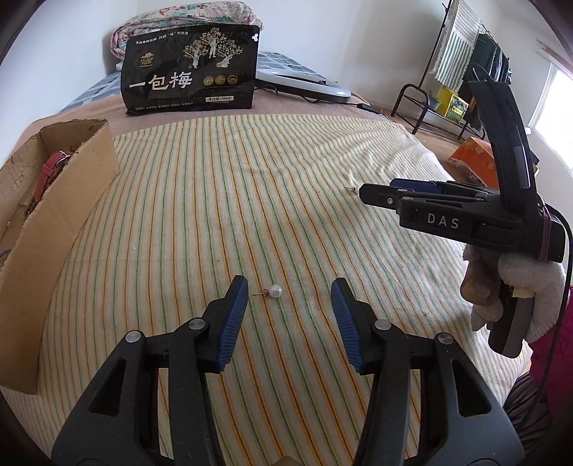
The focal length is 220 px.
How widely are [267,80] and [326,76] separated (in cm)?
145.0

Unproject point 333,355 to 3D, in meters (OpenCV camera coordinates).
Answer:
(0.029, 0.081, 0.120)

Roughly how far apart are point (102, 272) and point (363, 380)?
0.195 metres

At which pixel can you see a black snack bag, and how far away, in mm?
(192, 72), 269 mm

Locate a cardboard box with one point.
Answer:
(57, 222)

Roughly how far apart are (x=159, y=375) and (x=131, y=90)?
0.392 metres

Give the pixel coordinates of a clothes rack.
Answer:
(462, 82)

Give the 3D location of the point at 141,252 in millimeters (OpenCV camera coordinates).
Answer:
(-107, 19, 137)

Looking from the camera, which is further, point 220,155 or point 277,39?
point 277,39

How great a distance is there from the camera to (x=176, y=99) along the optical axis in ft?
0.929

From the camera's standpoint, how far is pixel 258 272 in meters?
0.149

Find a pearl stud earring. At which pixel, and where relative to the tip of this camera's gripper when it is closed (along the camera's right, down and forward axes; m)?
[273, 290], offset (-0.009, 0.007, 0.008)

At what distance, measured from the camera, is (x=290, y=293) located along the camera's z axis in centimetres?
14.4

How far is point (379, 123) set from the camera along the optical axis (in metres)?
0.403

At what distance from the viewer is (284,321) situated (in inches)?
5.16

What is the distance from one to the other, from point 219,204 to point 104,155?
0.130 m

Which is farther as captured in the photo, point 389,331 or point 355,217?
point 355,217

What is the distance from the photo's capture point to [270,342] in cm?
12.0

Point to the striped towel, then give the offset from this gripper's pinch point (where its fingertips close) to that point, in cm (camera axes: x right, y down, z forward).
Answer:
(251,201), offset (-3.1, -5.6, 5.9)

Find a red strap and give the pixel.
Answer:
[51,167]

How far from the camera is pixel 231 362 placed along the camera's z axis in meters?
0.107

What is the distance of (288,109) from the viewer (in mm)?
360
